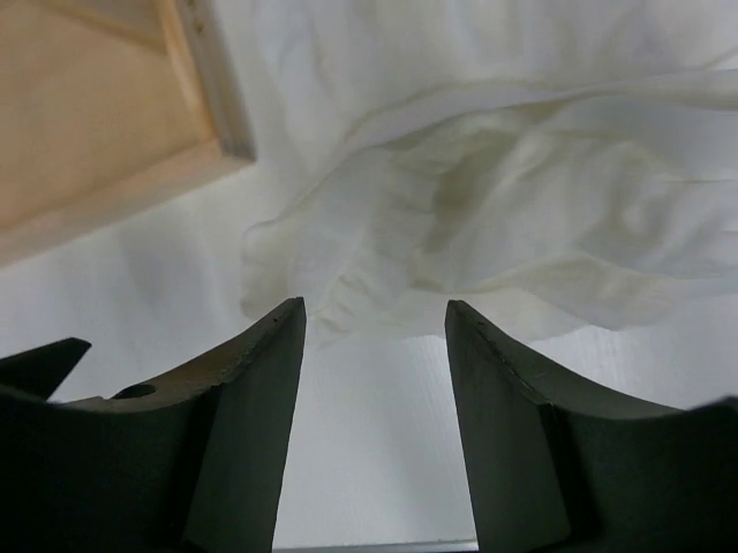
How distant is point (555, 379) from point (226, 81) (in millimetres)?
370

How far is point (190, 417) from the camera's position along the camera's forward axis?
0.068 metres

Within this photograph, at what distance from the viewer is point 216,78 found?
0.360m

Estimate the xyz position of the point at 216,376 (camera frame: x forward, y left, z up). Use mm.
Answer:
(86, 28, -19)

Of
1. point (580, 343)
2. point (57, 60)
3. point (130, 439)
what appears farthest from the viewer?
point (57, 60)

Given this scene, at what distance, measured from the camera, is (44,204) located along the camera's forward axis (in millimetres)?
451

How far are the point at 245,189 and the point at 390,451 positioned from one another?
0.789 ft

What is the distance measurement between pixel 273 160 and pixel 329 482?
0.885ft

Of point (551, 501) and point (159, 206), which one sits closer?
point (551, 501)

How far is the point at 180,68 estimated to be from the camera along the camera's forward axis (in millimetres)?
348

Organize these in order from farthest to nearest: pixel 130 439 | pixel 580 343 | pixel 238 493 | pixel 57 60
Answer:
pixel 57 60 → pixel 580 343 → pixel 238 493 → pixel 130 439

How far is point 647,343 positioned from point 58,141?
0.534m

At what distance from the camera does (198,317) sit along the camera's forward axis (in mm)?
375

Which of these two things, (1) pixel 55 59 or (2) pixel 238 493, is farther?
(1) pixel 55 59

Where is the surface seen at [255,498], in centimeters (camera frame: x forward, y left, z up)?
(10.0, 2.4, -4.9)

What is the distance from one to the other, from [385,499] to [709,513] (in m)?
0.371

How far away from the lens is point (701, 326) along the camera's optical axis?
0.977 feet

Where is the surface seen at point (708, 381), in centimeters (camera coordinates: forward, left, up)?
(30.1, -23.1, -7.1)

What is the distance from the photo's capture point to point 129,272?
1.292 ft

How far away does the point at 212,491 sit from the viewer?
7.7 centimetres

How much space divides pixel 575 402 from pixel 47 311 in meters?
0.475

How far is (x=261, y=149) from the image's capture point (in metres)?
0.367

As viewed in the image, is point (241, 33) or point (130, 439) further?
point (241, 33)
